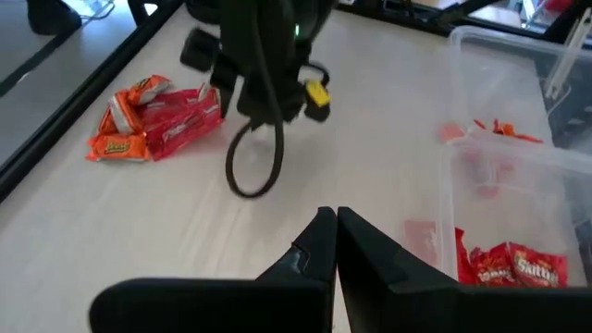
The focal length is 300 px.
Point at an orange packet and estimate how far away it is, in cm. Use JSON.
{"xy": [112, 146], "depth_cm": 39.0}
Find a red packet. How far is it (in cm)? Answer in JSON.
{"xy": [539, 267], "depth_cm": 35.9}
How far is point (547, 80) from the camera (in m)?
0.57
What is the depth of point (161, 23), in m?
0.55
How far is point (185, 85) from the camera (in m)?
0.48
